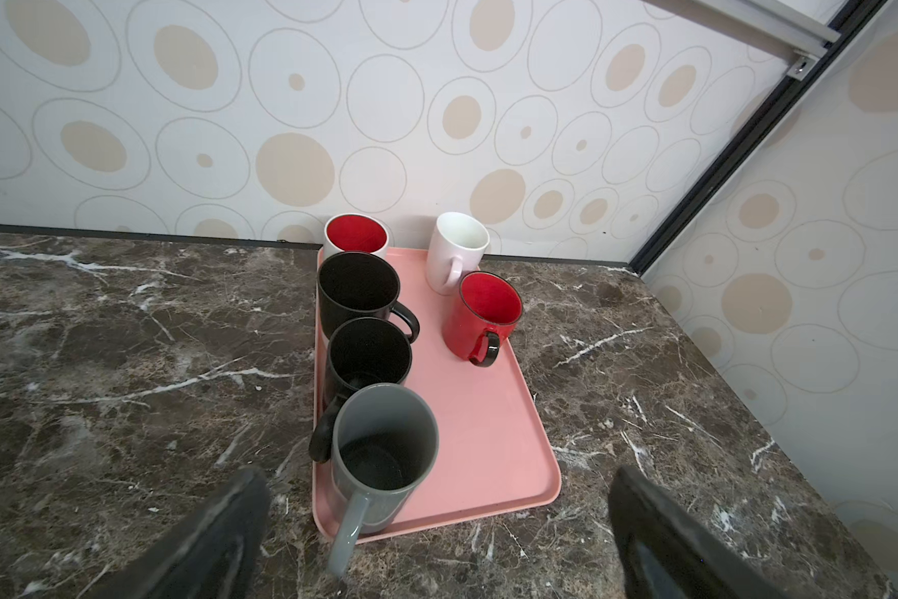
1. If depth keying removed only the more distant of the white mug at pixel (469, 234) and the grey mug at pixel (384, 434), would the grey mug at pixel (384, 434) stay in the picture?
yes
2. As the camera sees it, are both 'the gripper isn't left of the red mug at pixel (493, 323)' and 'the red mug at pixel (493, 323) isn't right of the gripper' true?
no
